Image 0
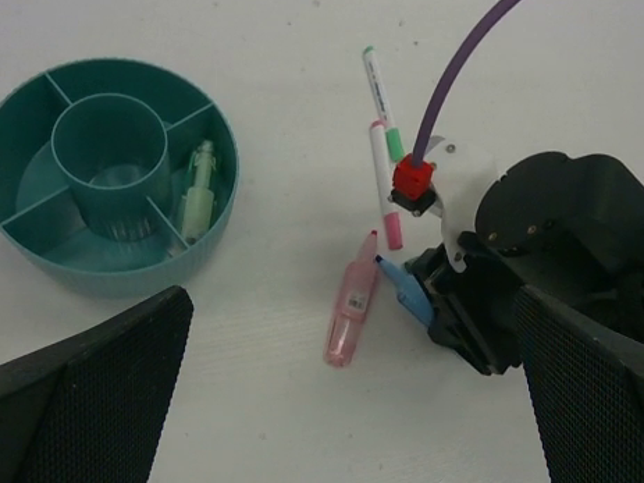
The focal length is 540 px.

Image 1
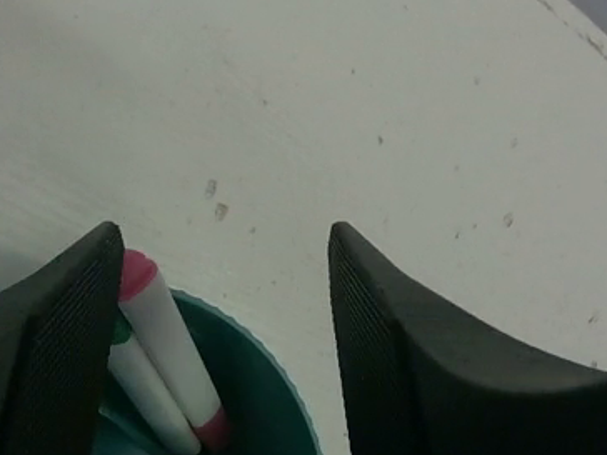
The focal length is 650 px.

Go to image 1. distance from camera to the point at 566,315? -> 15.8 in
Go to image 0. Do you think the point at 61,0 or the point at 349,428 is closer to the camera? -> the point at 349,428
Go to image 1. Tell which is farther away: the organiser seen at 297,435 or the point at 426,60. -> the point at 426,60
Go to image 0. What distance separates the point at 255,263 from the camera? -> 17.3 in
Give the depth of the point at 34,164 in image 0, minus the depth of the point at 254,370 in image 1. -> 8.0 in
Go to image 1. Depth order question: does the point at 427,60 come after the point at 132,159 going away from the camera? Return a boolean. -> true
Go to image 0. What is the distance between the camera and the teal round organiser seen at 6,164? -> 14.6 in
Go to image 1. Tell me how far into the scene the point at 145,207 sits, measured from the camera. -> 10.8 in
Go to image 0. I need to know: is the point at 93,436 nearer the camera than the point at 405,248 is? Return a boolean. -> true
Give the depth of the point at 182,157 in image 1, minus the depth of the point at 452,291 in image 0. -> -1.9 in
